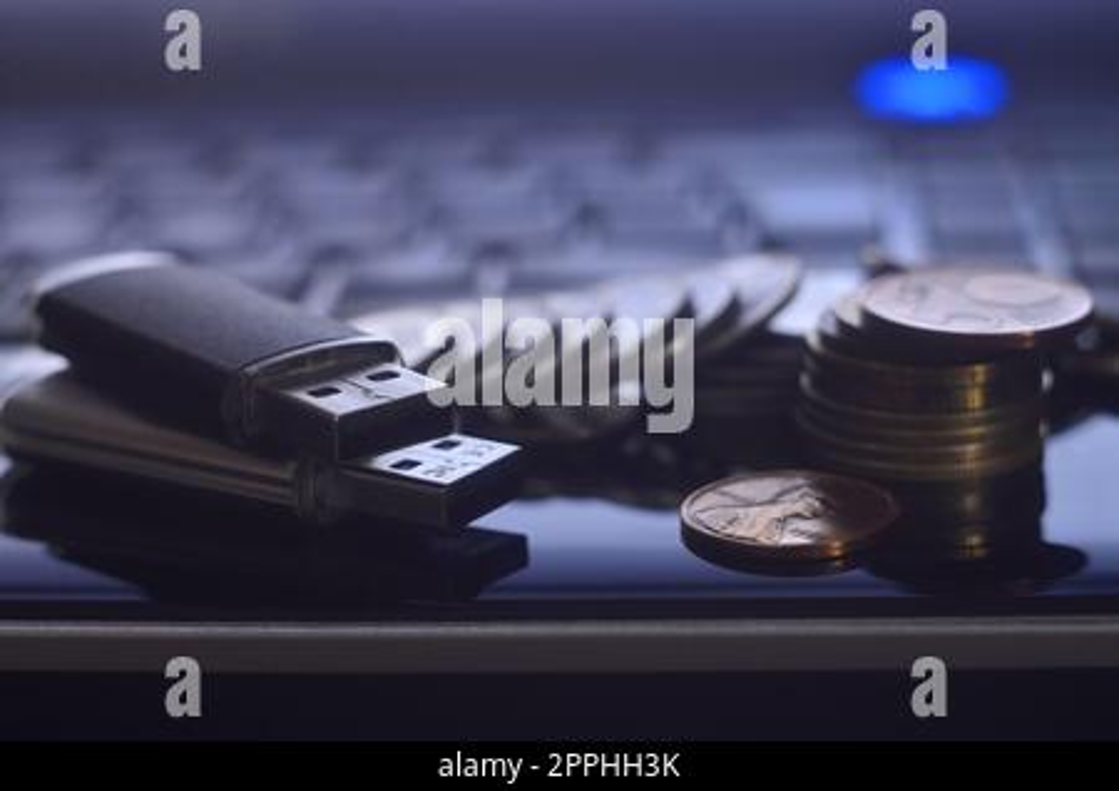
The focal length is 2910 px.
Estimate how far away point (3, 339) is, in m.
0.346
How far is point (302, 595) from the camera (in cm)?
26.5
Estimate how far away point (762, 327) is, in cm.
30.7
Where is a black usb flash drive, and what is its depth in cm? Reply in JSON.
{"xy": [232, 356], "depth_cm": 27.8}
